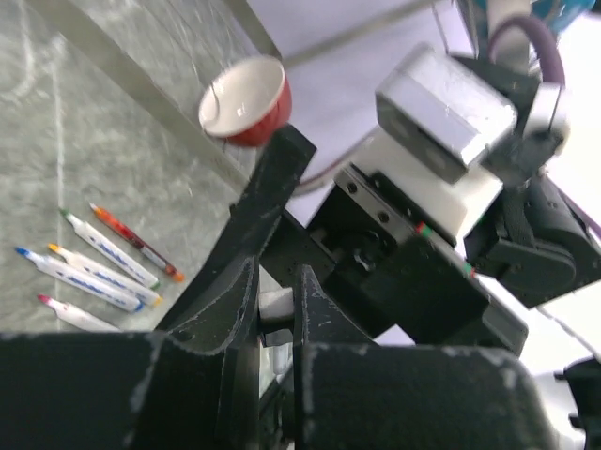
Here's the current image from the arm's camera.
Query: What depth does the camera see pixel column 220, row 143 at (inches)? Digits only.
Result: 16.6
Query: What depth does the camera see pixel column 442, row 60 at (inches)? Digits only.
Result: 4.8
Query: What depth does the camera see pixel column 149, row 127 at (inches)? Digits only.
Result: 15.9
Query: What depth does the camera see pixel column 230, row 82 at (inches)? Digits only.
Result: 18.1
Query: What depth does the camera see pixel column 17, row 314 at (inches)? Digits only.
Result: 9.9
Query: What depth does the camera see pixel column 409, row 215 at (inches)? Digits only.
Result: 6.6
Query: How far is pixel column 163, row 250 from me, looking through this camera (inches)? Digits only.
Result: 15.1
Query: I want to know how far pixel column 17, row 314 is from pixel column 220, row 143. Report lengths in inches. Digits only.
Result: 10.0
